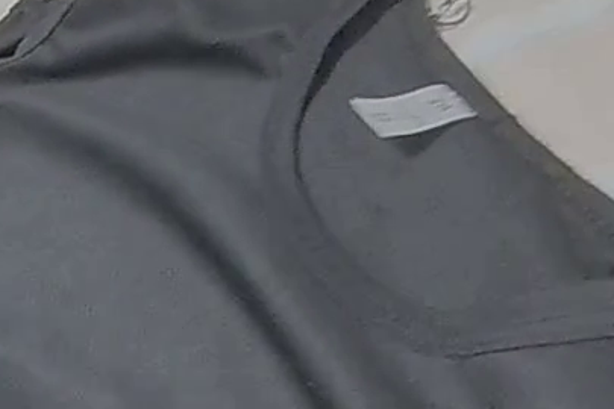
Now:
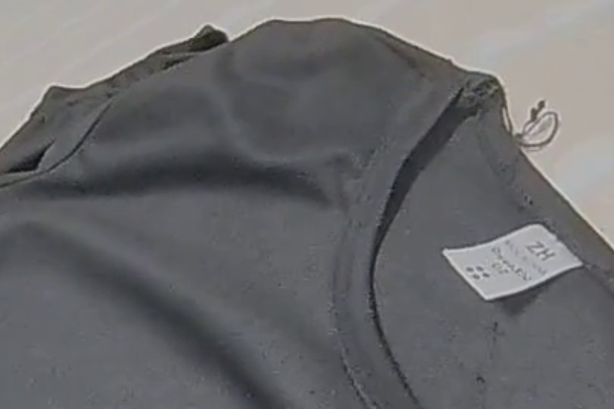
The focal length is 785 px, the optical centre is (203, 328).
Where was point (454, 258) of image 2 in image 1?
[360, 107]
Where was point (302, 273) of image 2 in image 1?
[239, 133]
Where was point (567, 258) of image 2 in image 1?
[462, 109]
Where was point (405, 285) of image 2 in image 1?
[325, 138]
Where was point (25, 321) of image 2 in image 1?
out of view
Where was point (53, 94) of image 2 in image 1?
out of view
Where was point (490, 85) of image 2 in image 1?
out of view
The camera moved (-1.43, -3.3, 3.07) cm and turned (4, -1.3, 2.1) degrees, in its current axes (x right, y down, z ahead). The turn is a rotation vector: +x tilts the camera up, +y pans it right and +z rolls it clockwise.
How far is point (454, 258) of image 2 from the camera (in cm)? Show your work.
In image 1: (360, 107)
Lens distortion: too large to triangulate
Estimated depth: about 20.7 cm
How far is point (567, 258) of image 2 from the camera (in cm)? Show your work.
In image 1: (462, 109)
Lens distortion: too large to triangulate
Estimated depth: about 18.9 cm
